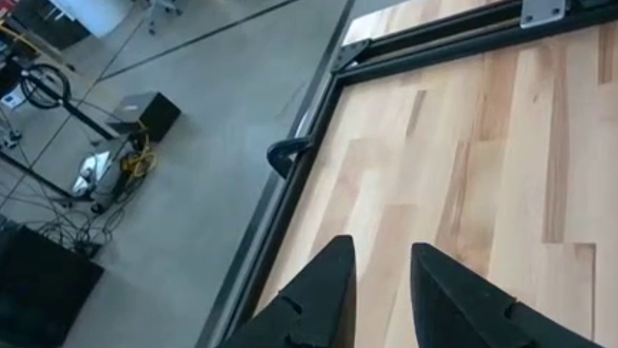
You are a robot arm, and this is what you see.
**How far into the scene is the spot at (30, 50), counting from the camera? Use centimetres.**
Somewhere near 278.5 centimetres.

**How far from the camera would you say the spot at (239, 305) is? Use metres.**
0.555 metres, roughly.

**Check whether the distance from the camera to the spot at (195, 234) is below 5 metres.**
Yes

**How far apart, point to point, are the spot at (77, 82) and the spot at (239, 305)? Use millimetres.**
It's about 5249 millimetres.

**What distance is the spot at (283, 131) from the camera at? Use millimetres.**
The camera is 2416 millimetres from the spot at (283, 131).

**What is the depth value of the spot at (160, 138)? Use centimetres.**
That's 326.4 centimetres.

